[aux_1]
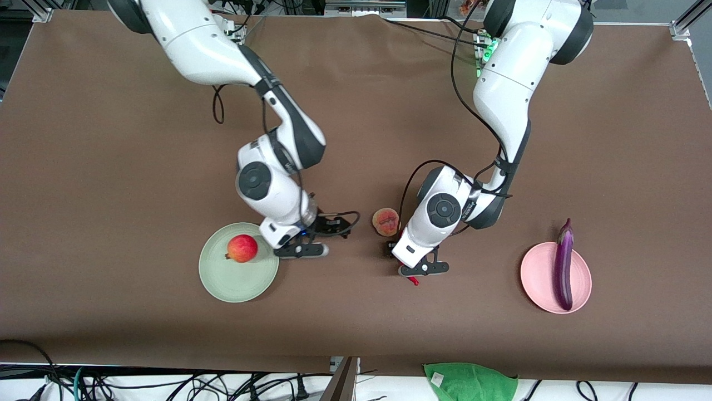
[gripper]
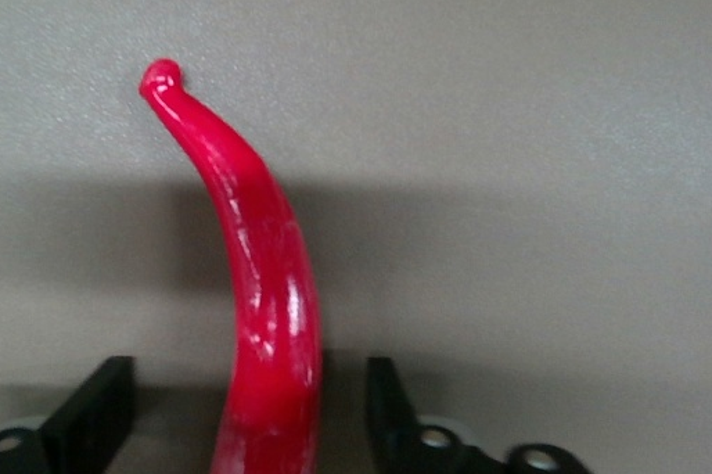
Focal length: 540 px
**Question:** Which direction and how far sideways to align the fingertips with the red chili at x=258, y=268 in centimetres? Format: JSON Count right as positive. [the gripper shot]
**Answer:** {"right_cm": 0.4}

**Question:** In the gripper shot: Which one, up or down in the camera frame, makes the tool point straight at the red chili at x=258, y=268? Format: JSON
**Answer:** {"estimate": "up"}

